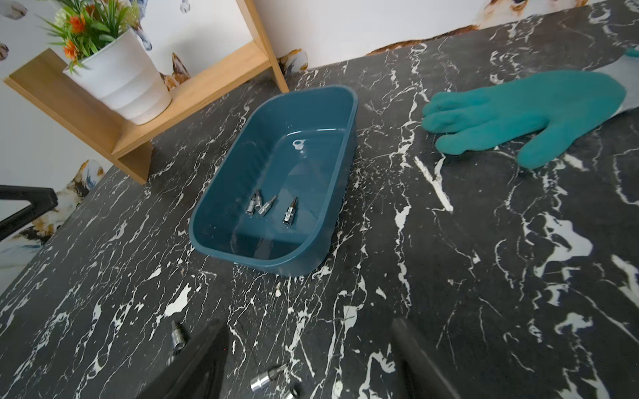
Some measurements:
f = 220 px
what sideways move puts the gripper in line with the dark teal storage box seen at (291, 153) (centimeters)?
left by 3.3

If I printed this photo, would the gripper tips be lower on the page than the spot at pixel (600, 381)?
No

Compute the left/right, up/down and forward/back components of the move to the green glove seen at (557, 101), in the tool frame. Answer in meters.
right by 0.255, up by 0.071 and forward by 0.190

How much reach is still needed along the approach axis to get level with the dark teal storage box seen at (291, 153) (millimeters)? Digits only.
293

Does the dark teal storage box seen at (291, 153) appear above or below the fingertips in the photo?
Above

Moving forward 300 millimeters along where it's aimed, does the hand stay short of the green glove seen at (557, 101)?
No

